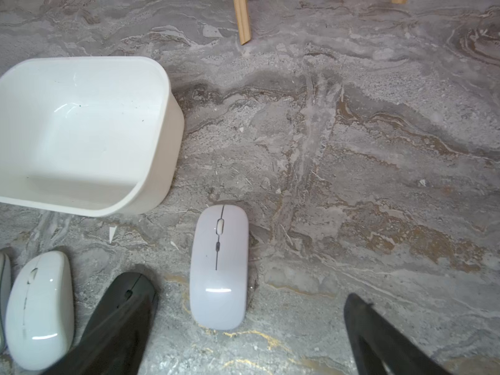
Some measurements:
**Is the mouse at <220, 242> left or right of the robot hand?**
In this image, the mouse at <220, 242> sits on the gripper's left.

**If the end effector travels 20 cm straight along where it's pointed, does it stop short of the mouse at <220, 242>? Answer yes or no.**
No

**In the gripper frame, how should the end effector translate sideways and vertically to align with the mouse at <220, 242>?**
To center the mouse at <220, 242> on the tool axis, the gripper moves 2.7 cm left and 5.1 cm down.

